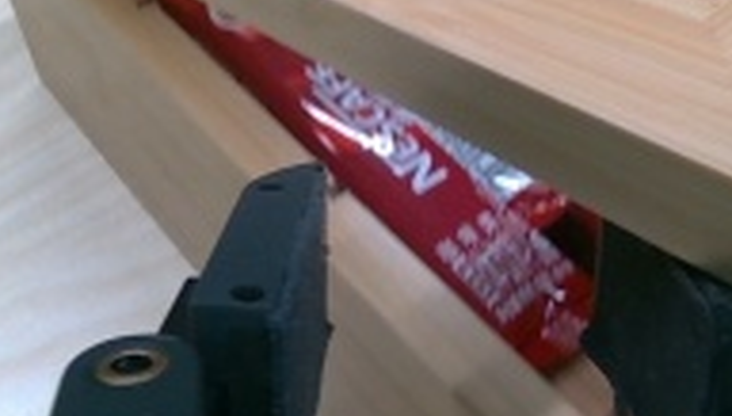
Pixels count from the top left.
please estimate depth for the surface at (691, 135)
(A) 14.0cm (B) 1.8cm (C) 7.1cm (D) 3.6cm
C
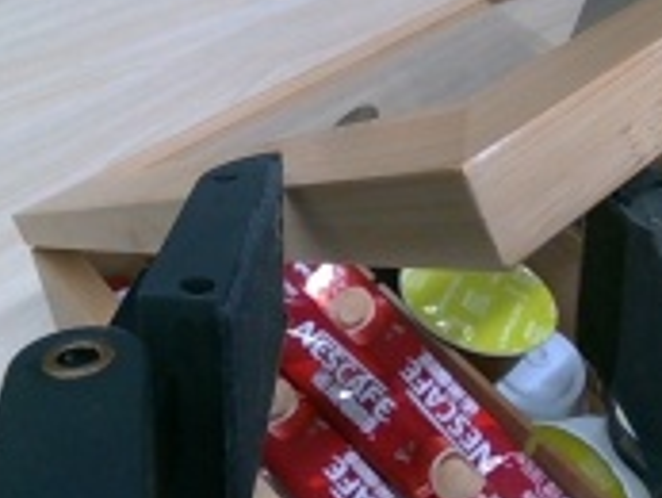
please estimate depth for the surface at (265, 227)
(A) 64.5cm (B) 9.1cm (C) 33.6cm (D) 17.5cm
B
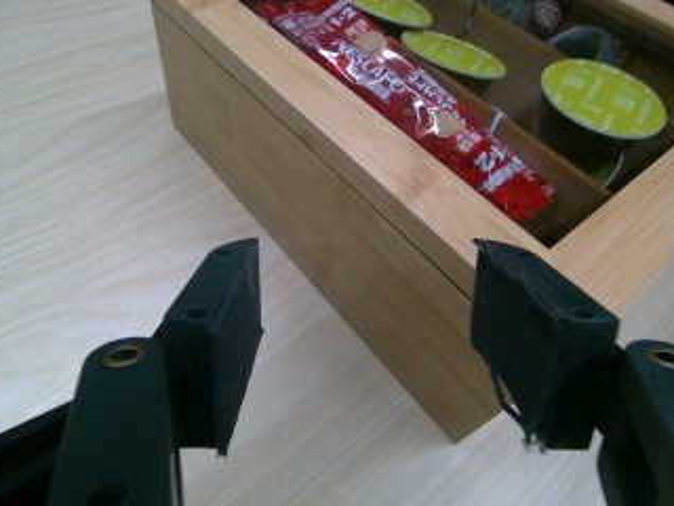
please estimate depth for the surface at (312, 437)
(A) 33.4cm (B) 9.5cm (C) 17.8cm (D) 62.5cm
C
